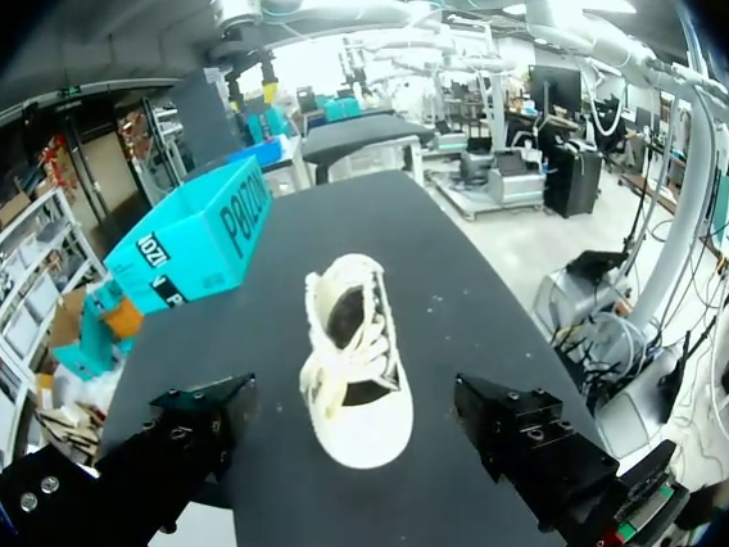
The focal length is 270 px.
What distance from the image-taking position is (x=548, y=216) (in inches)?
69.69

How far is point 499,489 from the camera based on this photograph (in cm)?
15.8

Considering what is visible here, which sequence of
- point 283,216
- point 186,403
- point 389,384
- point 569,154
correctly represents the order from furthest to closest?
point 569,154 > point 283,216 > point 389,384 > point 186,403

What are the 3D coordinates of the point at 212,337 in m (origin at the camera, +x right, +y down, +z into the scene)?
(-0.237, 0.098, 0.368)

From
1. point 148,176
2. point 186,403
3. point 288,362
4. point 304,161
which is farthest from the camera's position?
point 148,176

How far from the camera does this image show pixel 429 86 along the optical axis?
320.7 centimetres

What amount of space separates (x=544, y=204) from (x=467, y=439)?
7.571 ft

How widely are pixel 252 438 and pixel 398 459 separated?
0.516ft

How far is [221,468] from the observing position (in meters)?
0.057

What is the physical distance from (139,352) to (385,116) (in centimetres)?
231.5

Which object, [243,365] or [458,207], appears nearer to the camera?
[243,365]

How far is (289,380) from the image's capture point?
0.292m

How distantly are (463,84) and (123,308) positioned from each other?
429.2 cm

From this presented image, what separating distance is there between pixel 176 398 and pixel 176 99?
2059 millimetres

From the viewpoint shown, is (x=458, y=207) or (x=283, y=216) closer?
(x=283, y=216)

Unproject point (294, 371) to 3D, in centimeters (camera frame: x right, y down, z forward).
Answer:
(-8.3, 11.7, 30.2)

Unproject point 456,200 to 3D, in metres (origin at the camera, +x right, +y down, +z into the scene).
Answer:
(0.711, -0.564, 1.969)

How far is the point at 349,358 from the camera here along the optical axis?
211 mm

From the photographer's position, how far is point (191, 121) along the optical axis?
1.335 meters

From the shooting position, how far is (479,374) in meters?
0.257

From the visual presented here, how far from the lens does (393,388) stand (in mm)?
211

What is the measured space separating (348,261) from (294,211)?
371 mm

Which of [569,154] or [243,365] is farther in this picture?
[569,154]
